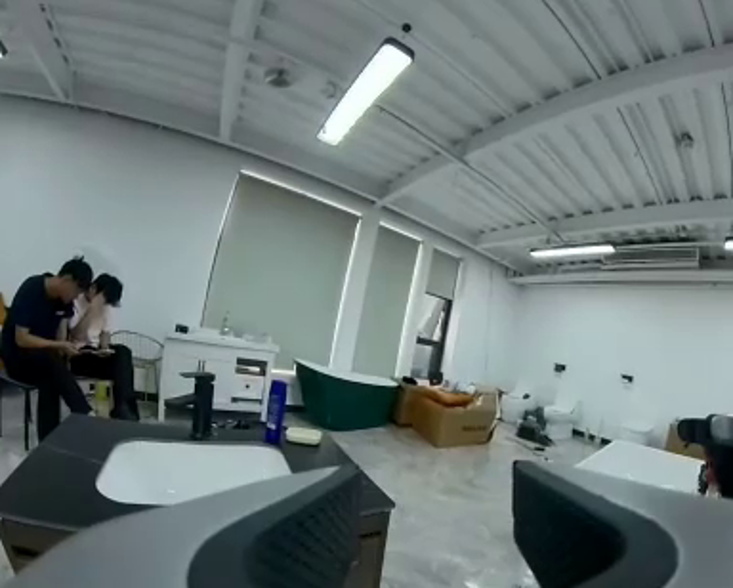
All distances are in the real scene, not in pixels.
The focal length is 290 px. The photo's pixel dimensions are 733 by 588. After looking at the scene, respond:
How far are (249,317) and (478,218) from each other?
326.2cm

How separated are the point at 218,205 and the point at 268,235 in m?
0.651

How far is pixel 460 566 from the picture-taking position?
3.490ft

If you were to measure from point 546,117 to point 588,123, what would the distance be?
0.444 meters

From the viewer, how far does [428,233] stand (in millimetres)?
4421

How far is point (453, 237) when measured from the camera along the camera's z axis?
4.600 metres

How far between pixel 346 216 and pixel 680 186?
12.629 ft

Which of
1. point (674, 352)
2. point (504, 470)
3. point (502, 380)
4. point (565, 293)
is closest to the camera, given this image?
point (504, 470)

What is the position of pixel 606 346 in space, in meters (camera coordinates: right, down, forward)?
(3.718, 0.768, 3.459)

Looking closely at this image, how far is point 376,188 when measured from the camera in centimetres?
366.6

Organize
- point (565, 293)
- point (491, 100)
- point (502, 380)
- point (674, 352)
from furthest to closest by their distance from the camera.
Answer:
point (502, 380), point (565, 293), point (674, 352), point (491, 100)

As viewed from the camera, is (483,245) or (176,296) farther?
(483,245)

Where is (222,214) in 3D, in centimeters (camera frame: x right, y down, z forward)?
(-162.2, -88.7, 321.8)

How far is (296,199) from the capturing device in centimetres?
362.1

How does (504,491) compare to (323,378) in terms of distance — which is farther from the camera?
(323,378)

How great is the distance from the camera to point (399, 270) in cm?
422.9

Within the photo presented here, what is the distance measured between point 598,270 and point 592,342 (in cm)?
122.5

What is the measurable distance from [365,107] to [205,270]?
2.350 meters

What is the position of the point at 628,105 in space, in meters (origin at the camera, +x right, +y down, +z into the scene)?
(1.699, -1.416, 1.313)

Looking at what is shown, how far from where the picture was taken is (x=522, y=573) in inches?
36.74

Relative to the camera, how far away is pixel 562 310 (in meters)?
4.314

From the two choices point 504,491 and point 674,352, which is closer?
point 504,491

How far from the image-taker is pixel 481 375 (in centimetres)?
471.8
